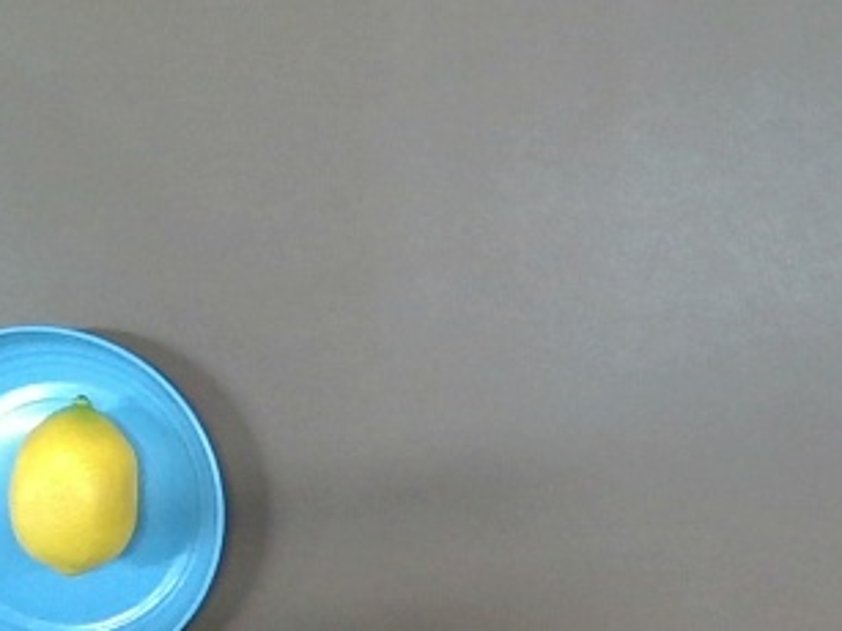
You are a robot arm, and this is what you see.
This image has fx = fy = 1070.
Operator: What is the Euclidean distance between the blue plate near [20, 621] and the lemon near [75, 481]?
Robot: 0.116 meters.
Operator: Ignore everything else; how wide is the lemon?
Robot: 0.075 meters.
